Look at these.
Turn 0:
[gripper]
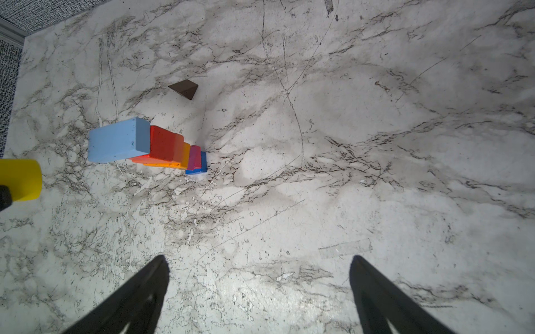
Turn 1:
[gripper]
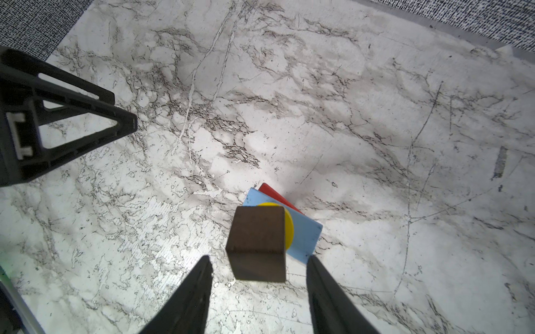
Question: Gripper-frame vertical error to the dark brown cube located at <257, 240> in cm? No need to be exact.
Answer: Offset is 1 centimeter up.

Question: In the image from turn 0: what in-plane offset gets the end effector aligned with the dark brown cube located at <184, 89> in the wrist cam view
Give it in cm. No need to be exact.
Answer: I'd say 12 centimeters to the left and 5 centimeters up.

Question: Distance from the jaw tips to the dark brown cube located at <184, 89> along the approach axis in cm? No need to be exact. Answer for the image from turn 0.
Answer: 25 centimeters forward.

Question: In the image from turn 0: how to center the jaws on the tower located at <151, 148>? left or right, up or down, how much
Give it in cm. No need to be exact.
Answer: Adjust 10 centimeters to the left and 2 centimeters up.

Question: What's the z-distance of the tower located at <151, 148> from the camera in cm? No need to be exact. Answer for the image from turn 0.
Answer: The depth is 18 centimeters.

